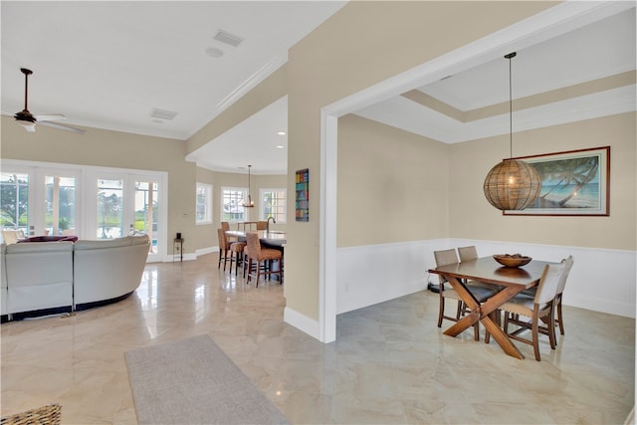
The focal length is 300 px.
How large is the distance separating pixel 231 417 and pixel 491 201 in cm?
324

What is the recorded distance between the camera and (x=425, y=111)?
13.9 ft

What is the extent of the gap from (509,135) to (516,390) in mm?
3944

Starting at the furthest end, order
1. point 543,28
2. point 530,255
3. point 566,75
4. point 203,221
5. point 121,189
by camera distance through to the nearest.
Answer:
point 203,221
point 121,189
point 530,255
point 566,75
point 543,28

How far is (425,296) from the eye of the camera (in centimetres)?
467

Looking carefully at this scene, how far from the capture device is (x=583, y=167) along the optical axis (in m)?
4.05

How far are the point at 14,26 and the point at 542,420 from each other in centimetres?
581

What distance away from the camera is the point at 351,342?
2988mm

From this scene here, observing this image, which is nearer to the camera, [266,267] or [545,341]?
[545,341]

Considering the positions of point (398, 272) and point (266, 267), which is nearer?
point (398, 272)

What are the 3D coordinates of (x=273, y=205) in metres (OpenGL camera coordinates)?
(-1.69, 0.26, -11.04)

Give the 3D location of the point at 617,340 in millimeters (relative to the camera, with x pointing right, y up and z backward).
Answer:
(3077, -1321, -3035)

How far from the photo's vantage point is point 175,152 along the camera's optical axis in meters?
7.57

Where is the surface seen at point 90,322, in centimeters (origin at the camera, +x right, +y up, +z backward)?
(-268, -130, -346)

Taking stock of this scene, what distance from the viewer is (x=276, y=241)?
556 centimetres

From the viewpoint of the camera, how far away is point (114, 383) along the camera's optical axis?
7.36 ft

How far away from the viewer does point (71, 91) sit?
477 cm

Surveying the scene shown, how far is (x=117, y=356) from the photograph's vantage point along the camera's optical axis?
2648mm

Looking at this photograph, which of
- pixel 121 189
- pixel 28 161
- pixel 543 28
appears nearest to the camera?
pixel 543 28

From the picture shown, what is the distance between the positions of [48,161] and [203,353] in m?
5.99

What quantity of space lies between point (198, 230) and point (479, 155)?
774 cm

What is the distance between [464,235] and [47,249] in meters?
6.16
